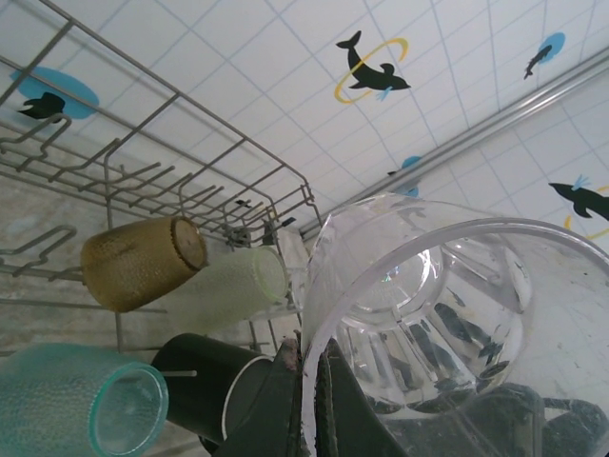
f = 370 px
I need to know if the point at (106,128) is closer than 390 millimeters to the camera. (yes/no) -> no
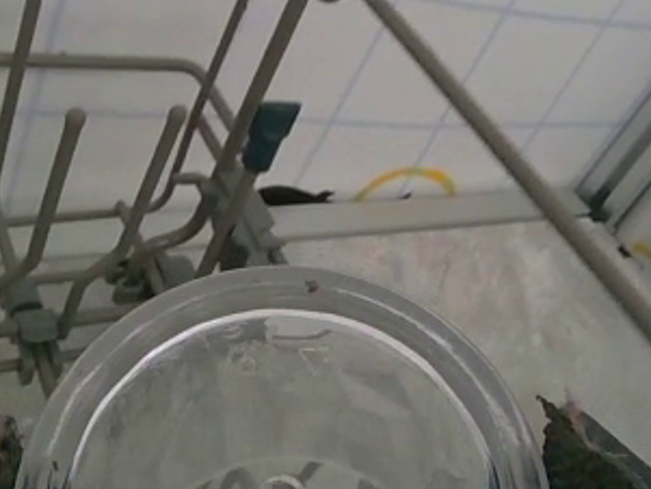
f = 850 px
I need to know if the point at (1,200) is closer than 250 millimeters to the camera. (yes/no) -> no
